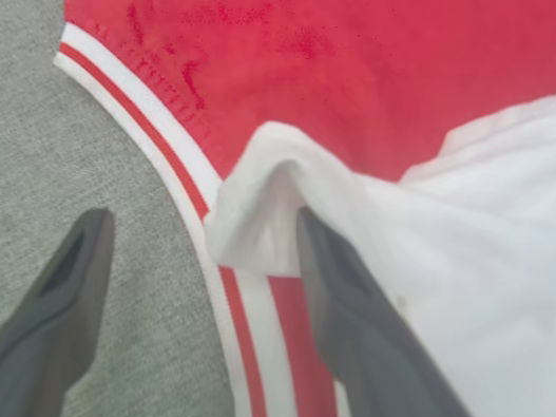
depth to pixel x=411, y=11: 0.180 metres
pixel x=520, y=165 distance from viewpoint: 0.132 metres
pixel x=317, y=55 camera range: 0.173 metres
pixel x=520, y=165 distance from pixel x=326, y=102: 0.059 metres
